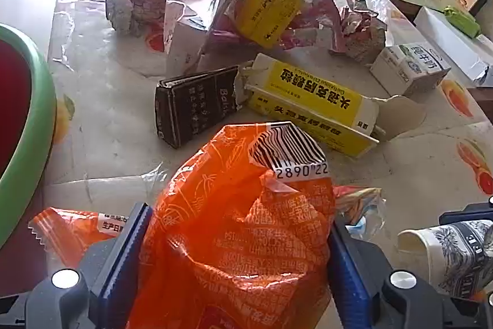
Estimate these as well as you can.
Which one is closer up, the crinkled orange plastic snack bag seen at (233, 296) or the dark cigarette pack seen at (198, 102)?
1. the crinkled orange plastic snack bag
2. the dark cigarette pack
1
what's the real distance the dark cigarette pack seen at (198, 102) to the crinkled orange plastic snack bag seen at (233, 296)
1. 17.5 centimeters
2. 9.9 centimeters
1
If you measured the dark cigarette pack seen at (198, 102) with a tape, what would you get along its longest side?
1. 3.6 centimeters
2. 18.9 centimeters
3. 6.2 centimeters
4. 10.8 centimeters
3
